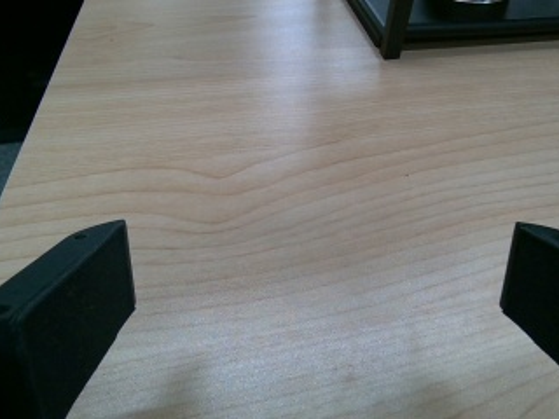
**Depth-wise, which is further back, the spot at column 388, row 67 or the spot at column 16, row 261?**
spot at column 388, row 67

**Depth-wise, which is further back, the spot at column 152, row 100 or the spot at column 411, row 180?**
spot at column 152, row 100

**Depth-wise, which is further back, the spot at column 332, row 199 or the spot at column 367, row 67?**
spot at column 367, row 67

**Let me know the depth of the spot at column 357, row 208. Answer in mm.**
152

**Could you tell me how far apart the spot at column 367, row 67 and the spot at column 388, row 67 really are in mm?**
12

